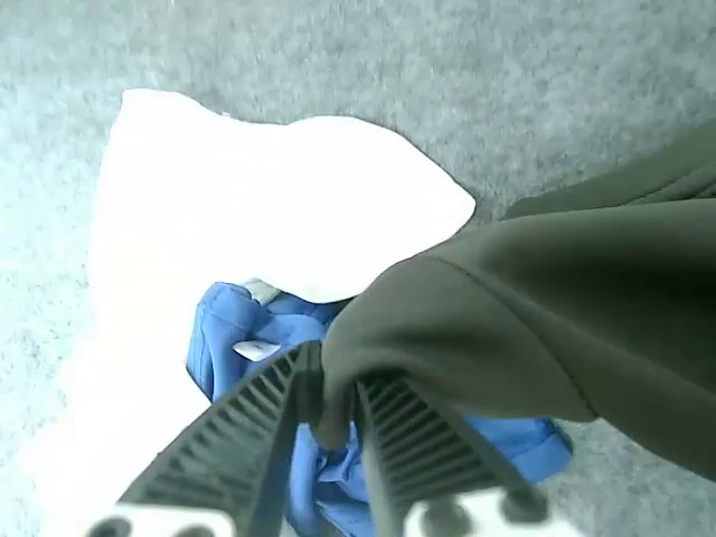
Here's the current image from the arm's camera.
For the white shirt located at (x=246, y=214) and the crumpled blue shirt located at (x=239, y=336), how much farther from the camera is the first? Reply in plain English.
From the viewpoint, the white shirt located at (x=246, y=214) is farther than the crumpled blue shirt located at (x=239, y=336) by approximately 5.4 centimetres.
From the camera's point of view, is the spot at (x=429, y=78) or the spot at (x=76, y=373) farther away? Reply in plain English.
Seen from the camera, of the spot at (x=76, y=373) and the spot at (x=429, y=78) the further one is the spot at (x=76, y=373).
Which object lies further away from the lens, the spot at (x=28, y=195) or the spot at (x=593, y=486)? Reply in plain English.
Comparing the spot at (x=28, y=195) with the spot at (x=593, y=486), the object at greater depth is the spot at (x=28, y=195).
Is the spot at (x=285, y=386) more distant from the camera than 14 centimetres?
no
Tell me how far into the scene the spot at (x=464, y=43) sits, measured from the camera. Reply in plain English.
Along the camera's viewing axis, the spot at (x=464, y=43) is 25.6 centimetres out.
